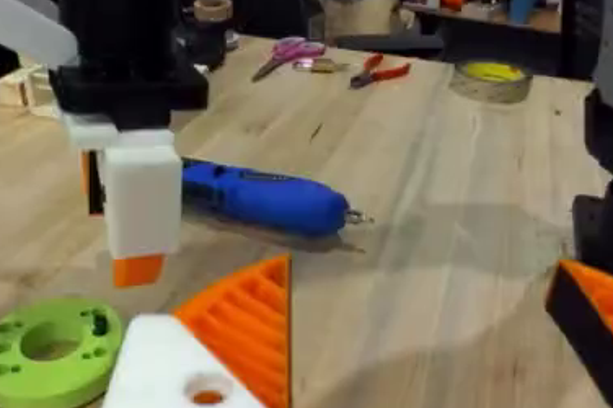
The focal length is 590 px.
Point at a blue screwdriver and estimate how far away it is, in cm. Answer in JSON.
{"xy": [282, 203], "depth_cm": 48.7}
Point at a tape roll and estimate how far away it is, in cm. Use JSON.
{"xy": [489, 80], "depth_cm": 78.5}
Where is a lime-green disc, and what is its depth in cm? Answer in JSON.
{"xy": [44, 359], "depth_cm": 37.6}
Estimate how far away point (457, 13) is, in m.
1.904
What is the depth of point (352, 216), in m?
0.519
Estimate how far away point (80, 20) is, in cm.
26.5
